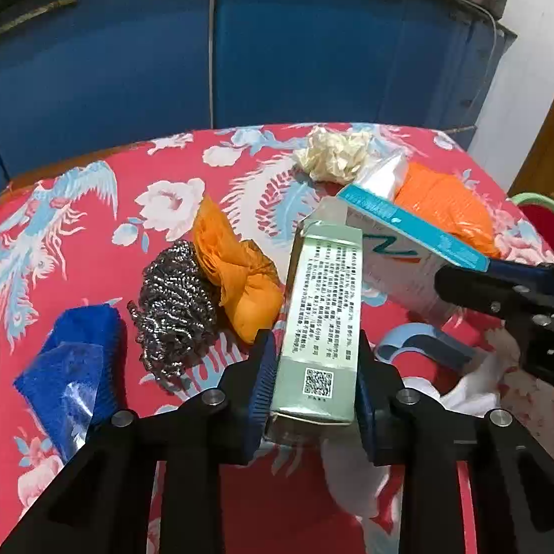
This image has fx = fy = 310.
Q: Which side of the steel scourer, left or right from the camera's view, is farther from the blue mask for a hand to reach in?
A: left
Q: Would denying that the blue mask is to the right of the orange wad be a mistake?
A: yes
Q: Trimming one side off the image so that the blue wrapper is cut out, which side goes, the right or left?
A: left
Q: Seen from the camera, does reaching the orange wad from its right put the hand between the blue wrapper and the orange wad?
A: no
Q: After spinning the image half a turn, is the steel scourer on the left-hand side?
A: no
